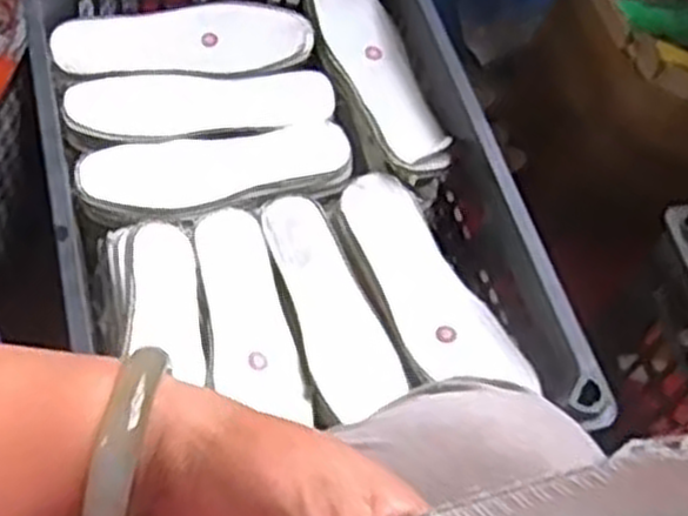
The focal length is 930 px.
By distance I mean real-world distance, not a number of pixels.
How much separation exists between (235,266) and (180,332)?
0.250 feet

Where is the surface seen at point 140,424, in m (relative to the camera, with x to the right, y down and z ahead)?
(-0.065, 0.054, 0.294)

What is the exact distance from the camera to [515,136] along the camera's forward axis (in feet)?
3.518

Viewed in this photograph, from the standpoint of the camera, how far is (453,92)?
78.2 centimetres

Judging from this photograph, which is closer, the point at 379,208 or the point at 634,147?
the point at 379,208

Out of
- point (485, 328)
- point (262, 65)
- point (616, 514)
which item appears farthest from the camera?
point (262, 65)

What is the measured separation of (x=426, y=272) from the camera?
29.33 inches

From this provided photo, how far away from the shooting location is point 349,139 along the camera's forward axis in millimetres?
806

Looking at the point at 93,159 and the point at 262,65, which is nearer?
the point at 93,159

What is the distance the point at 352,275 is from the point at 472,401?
32.1 cm

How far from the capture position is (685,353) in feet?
2.613

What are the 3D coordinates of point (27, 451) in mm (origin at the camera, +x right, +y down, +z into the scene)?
(-101, 62, 288)

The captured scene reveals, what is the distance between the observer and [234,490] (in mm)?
273

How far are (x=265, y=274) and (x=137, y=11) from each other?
11.07 inches

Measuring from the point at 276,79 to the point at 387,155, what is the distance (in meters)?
0.126

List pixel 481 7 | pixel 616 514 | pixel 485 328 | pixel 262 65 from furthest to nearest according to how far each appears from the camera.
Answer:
pixel 481 7 → pixel 262 65 → pixel 485 328 → pixel 616 514

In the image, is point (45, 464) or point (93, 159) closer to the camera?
point (45, 464)

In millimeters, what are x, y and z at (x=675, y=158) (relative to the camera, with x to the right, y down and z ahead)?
(286, -88, 862)

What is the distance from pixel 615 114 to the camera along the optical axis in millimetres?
874

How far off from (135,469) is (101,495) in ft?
0.044

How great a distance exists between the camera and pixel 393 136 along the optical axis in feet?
2.589

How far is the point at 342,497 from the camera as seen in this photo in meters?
0.267

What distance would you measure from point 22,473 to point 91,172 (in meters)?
0.477
